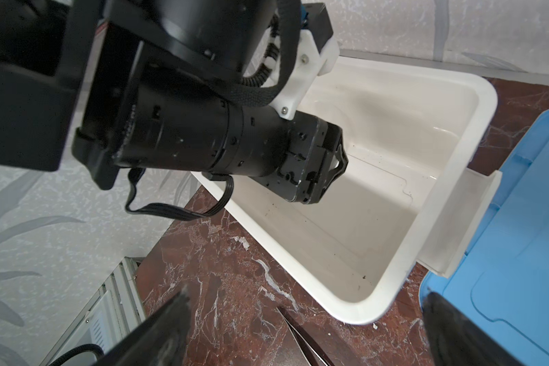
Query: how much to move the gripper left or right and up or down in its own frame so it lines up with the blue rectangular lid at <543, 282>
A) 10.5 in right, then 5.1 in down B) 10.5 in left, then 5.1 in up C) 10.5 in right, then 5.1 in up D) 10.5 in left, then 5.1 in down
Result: A)
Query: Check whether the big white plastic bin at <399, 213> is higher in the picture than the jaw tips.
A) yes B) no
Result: A)
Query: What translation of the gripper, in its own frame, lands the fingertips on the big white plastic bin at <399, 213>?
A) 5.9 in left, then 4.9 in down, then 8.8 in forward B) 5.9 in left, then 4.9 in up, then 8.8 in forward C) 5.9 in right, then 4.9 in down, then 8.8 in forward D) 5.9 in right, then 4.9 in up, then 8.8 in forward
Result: C)
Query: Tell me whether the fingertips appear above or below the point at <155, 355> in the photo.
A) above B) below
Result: A)
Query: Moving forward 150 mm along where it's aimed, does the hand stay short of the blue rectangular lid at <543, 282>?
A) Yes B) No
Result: B)
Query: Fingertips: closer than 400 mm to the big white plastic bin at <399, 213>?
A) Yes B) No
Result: A)
